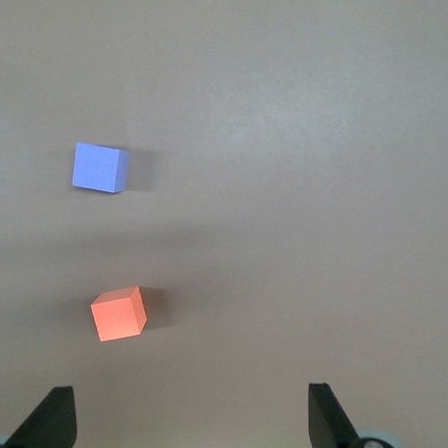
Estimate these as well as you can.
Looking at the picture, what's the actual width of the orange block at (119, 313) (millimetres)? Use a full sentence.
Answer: The span of the orange block at (119, 313) from edge to edge is 79 mm.
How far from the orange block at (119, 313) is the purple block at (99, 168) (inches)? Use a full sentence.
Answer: The actual distance between the purple block at (99, 168) and the orange block at (119, 313) is close to 8.5 in.
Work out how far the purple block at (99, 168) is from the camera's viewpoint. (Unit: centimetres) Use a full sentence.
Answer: Seen from the camera, the purple block at (99, 168) lies at a depth of 55.4 cm.
